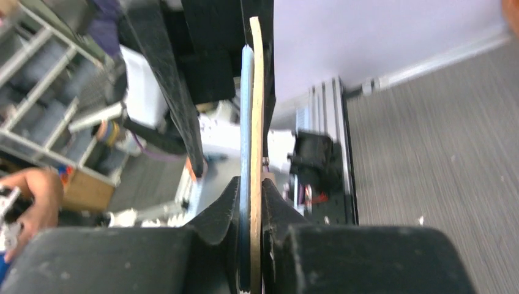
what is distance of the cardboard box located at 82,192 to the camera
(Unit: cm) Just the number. 313.2
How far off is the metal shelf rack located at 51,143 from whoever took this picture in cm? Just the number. 301.3
